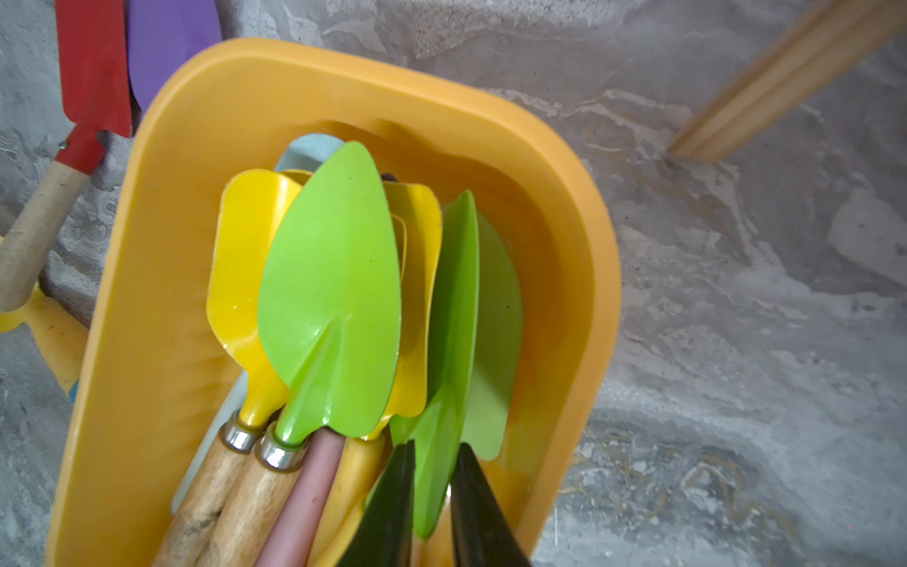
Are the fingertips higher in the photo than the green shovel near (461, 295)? No.
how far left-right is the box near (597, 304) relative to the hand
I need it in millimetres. Roughly 37 millimetres to the right for the box near (597, 304).
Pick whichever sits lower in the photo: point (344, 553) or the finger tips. Point (344, 553) is lower in the photo.
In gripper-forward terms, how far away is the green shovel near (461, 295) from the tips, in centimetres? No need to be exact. Still 2 centimetres.
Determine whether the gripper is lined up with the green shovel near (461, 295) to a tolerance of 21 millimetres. no
